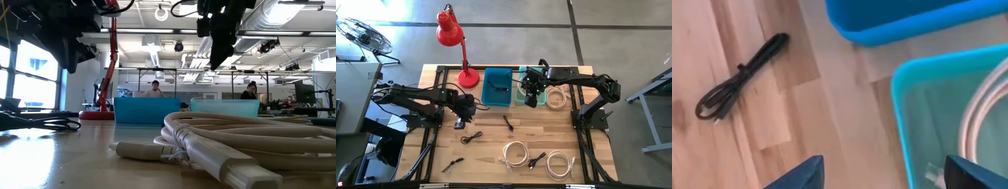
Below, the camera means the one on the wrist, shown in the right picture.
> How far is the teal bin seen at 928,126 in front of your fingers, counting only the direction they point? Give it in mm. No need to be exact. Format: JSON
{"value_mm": 147}
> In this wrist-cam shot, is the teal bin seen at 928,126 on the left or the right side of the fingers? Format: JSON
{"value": "right"}
